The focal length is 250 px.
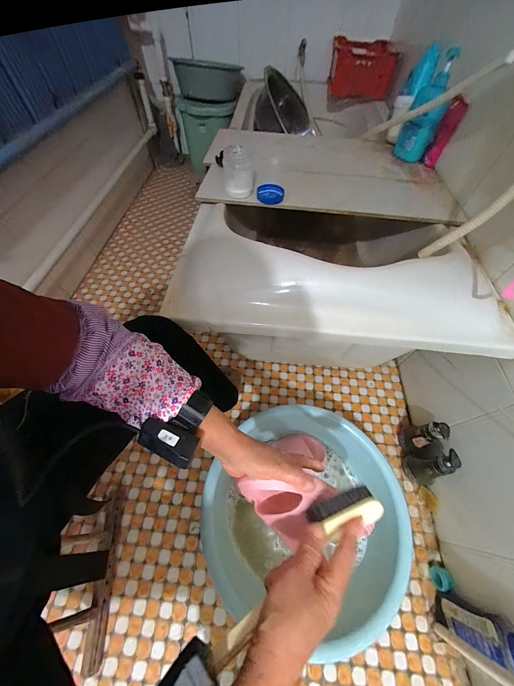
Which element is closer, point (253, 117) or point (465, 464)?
point (465, 464)

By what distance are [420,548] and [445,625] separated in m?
0.13

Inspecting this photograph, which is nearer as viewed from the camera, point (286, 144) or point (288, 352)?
point (288, 352)

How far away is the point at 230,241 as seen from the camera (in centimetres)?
50.2

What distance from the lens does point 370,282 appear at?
43.5cm

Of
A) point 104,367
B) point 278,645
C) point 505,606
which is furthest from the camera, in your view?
point 505,606

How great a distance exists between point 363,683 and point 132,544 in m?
0.57

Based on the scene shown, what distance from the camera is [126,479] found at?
2.262 ft

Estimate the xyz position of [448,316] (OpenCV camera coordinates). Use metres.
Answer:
(0.339, -0.047, 0.441)

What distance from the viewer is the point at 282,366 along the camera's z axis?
90.3 cm

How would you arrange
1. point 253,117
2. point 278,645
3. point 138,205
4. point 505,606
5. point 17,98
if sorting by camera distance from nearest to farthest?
point 278,645
point 505,606
point 17,98
point 253,117
point 138,205

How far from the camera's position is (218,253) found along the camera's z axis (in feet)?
1.69

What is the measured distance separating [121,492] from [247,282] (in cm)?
65.2

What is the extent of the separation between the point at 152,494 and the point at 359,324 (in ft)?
2.25

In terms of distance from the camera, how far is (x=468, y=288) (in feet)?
1.47

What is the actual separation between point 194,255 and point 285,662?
1.913 ft

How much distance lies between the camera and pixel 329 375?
0.89 metres

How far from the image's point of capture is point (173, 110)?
1.24m

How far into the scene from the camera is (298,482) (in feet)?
1.02

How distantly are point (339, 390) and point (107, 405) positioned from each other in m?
0.72

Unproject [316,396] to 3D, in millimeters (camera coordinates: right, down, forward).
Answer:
(199, 180, 840)

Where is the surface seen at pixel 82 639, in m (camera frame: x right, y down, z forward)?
(-0.359, 0.610, 0.513)
